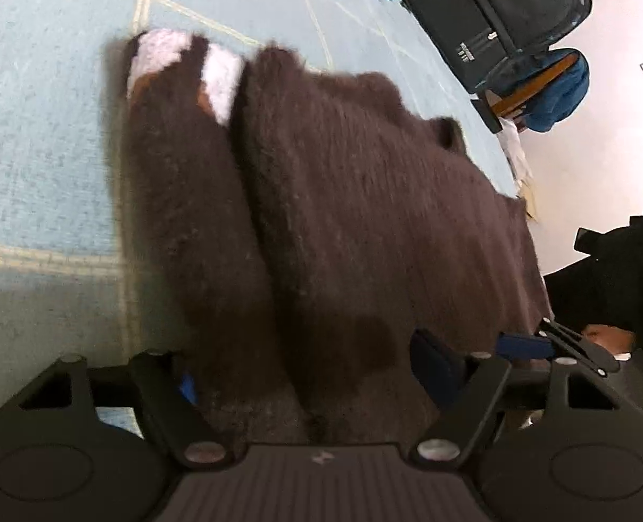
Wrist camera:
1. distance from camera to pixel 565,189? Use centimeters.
154.9 cm
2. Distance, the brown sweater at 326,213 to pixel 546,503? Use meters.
0.130 m
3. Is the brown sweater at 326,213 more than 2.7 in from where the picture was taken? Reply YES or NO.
YES
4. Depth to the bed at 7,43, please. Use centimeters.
9.6 cm
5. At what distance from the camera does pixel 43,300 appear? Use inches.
3.7 in
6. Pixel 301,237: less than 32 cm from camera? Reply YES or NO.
YES
